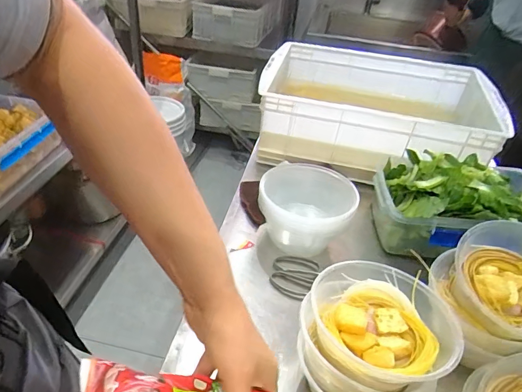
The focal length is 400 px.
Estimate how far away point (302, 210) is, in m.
0.67
